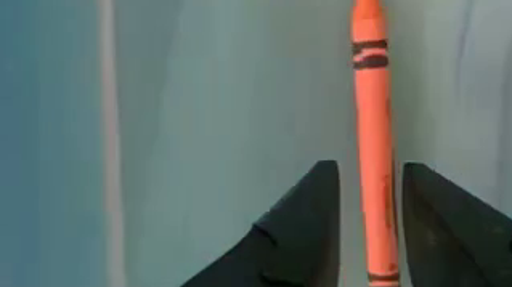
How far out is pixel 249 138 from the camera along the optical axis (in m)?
0.138

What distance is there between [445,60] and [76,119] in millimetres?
95

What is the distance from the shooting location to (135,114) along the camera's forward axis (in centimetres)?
14.2

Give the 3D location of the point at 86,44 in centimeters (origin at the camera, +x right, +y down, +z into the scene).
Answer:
(-4.2, -2.5, 13.5)

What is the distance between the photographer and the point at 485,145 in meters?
0.127

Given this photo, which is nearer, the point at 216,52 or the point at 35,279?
the point at 216,52

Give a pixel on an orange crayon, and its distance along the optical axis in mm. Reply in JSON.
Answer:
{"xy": [369, 129], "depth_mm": 123}

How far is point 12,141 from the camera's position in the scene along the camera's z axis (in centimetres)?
14.2

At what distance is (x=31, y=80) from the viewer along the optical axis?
5.30 inches

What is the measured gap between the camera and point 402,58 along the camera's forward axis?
0.124 m

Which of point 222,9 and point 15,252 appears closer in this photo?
point 222,9

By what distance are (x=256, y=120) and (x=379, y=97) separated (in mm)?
33

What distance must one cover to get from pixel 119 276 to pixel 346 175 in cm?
7.1

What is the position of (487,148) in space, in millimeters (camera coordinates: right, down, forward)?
(59, 1, 127)

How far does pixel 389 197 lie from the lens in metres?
0.128

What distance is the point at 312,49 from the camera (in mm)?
128

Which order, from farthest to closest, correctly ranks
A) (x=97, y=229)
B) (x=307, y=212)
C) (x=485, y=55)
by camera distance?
(x=97, y=229)
(x=485, y=55)
(x=307, y=212)
